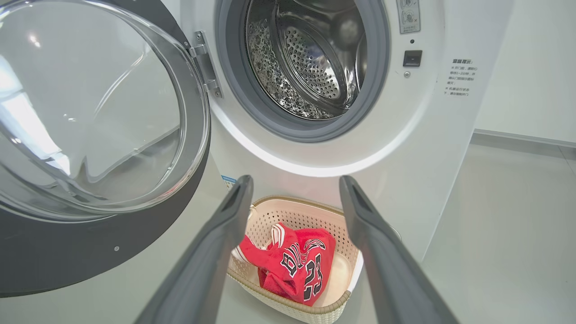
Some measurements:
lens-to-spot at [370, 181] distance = 40.2 cm
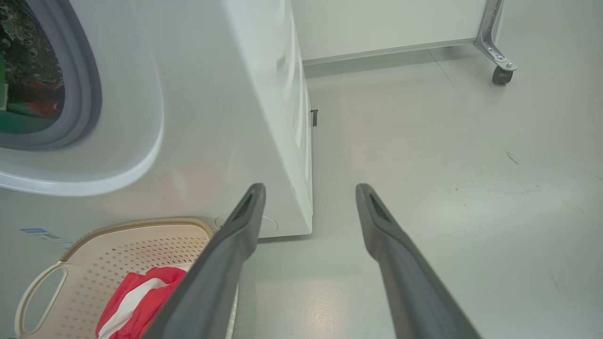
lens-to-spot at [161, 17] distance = 15.1 cm
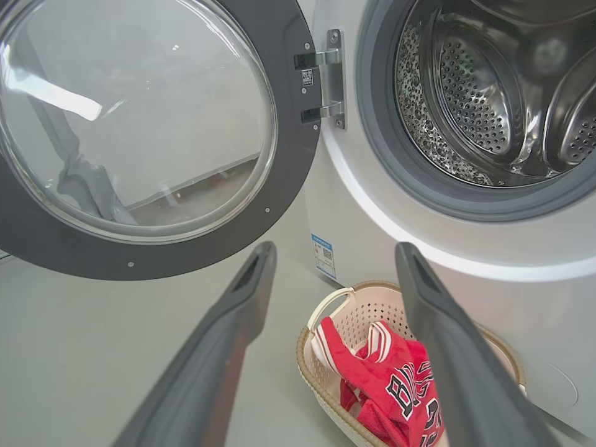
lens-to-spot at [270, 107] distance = 38.2 cm
